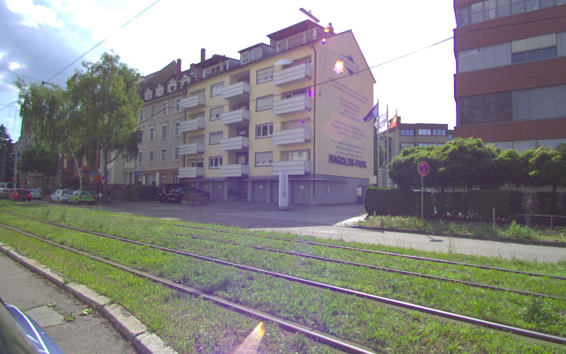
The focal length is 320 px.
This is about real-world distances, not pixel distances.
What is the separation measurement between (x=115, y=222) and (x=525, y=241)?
15.7m

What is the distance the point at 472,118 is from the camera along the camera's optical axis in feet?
93.0

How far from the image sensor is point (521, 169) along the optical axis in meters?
14.0

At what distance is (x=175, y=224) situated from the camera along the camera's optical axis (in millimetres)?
13297

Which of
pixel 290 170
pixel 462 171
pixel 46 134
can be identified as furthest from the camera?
pixel 46 134

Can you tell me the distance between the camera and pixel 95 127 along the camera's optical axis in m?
29.9

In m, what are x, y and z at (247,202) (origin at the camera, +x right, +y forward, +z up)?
(-3.63, 33.02, -2.60)

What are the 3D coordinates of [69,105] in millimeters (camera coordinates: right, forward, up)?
(-22182, 32938, 7205)

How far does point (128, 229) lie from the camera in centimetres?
1062

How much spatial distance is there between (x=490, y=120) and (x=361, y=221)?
65.6ft

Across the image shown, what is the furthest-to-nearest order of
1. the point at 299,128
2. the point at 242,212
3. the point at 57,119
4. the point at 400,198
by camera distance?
1. the point at 57,119
2. the point at 299,128
3. the point at 242,212
4. the point at 400,198

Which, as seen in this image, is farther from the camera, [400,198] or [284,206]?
[284,206]

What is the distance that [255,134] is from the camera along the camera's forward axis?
32886 millimetres

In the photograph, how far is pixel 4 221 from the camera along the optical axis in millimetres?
12914

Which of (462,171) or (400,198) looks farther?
(400,198)

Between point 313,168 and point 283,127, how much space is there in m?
5.73

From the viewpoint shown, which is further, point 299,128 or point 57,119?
point 57,119

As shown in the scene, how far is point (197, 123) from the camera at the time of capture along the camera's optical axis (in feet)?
123

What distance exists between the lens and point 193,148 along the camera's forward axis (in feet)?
124

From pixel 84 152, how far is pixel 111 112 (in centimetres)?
1092

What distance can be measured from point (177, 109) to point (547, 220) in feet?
133

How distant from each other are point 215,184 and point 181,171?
5.41 meters

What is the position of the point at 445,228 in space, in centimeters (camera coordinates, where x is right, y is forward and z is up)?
(654, 1270, -200)
